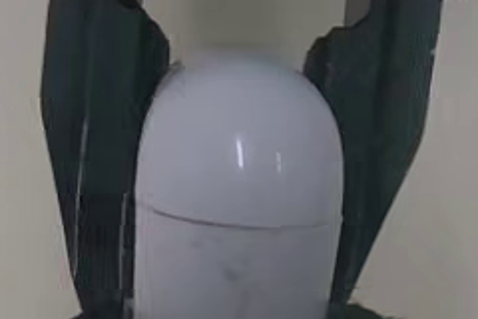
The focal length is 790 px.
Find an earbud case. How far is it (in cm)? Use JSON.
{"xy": [234, 258], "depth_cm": 7.5}
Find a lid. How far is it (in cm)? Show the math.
Location: (238, 132)
Edge pixels: (142, 139), (337, 139)
Span in the image = 337 - 142 = 195 px
Actual span ~ 2.0 cm
Distance = focal length * actual span / span in the image = 790 * 2.0 / 195 = 8.1 cm
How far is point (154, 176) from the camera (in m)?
0.08
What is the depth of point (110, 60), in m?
0.10
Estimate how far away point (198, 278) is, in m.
0.07
